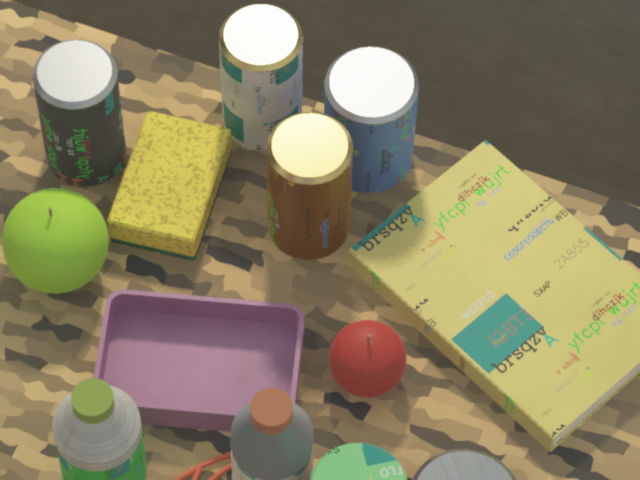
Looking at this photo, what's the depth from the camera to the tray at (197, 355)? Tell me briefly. Close to 1.75 metres.
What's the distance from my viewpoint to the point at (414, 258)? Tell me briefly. Maybe 1.77 metres.
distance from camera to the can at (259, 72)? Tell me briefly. 1.75 metres from the camera.
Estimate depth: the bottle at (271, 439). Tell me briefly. It's about 1.58 metres away.
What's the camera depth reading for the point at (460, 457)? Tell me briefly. Roughly 1.67 metres from the viewpoint.
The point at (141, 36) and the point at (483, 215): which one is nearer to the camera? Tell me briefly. the point at (483, 215)
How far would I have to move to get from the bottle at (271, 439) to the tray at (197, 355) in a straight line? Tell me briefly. About 0.19 metres apart.
